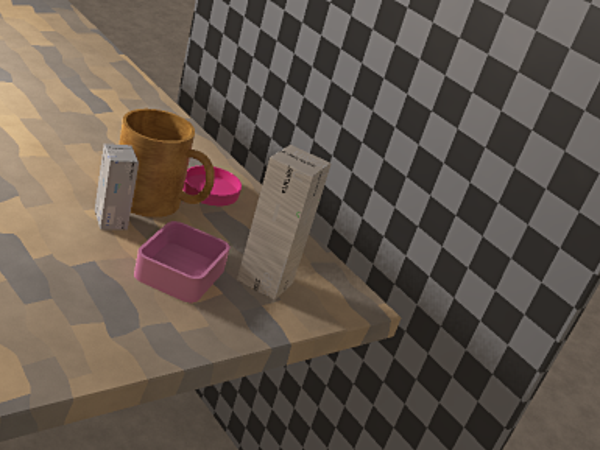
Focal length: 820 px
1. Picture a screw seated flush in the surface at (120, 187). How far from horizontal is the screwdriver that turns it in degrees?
About 0°.
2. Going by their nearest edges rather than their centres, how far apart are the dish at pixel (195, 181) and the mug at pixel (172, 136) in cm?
About 1.3cm.
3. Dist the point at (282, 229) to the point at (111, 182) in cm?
About 19.1cm.
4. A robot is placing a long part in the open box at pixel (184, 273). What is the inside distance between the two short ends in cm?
About 8.0cm.
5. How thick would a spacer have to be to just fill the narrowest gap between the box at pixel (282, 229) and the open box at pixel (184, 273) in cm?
About 1.8cm.
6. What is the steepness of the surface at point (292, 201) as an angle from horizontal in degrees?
About 90°.
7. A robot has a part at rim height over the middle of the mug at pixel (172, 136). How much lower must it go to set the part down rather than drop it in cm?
About 9.3cm.
